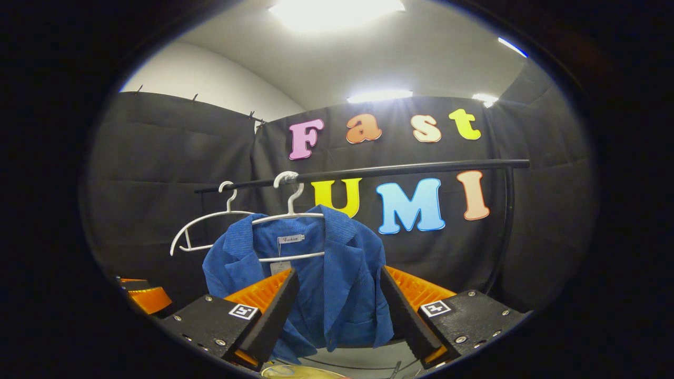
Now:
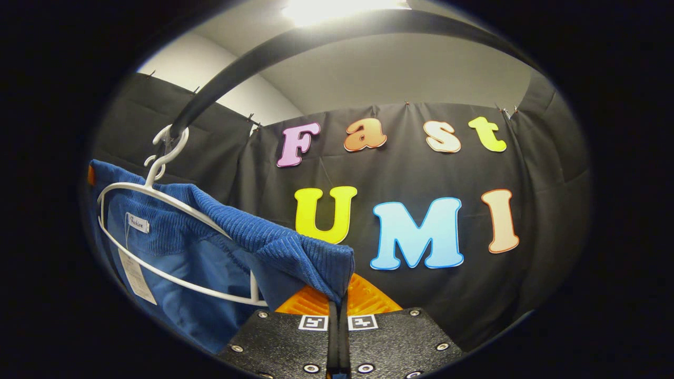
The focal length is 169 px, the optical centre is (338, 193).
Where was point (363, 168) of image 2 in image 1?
[364, 157]
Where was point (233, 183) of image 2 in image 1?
[251, 177]
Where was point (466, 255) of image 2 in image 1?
[446, 221]
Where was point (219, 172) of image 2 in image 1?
[237, 170]
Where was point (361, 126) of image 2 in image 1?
[359, 121]
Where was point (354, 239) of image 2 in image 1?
[364, 212]
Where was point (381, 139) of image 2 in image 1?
[377, 133]
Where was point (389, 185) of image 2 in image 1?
[386, 170]
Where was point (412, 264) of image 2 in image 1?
[408, 228]
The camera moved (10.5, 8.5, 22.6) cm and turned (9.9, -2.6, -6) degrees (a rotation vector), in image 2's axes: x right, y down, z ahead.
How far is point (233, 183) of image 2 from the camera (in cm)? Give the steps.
Same point in image 1: (251, 177)
Lens distortion: too large to triangulate
Estimated depth ~ 99.5 cm
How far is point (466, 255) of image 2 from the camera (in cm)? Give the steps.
Same point in image 1: (446, 221)
Lens distortion: too large to triangulate
Estimated depth ~ 45.3 cm
